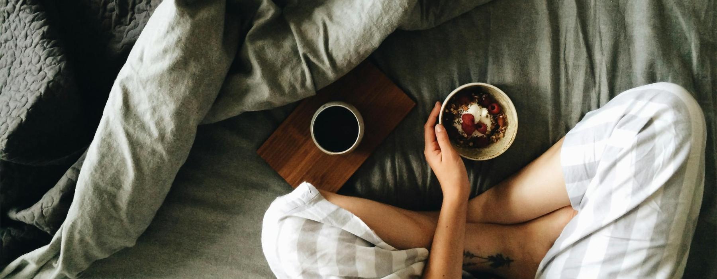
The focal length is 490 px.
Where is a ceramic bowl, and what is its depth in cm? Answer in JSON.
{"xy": [509, 127], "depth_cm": 79.5}
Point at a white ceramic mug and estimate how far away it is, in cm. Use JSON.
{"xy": [358, 123], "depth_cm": 77.7}
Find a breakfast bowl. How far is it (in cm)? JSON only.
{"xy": [479, 120], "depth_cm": 79.4}
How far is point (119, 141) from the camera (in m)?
0.747
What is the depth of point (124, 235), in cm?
78.8
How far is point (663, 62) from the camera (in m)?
0.793
